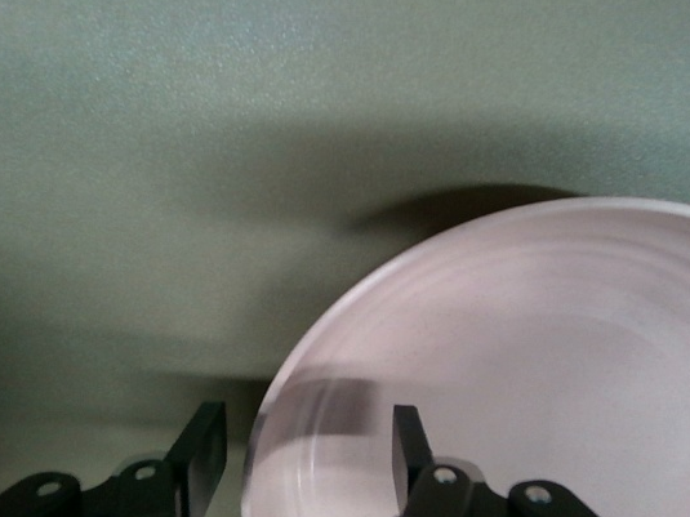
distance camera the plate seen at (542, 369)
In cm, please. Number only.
16.5
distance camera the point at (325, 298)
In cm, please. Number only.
16.0
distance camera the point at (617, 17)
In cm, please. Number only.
13.8
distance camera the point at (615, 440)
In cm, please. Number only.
17.2
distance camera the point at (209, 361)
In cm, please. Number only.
16.5
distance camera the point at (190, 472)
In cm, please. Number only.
12.4
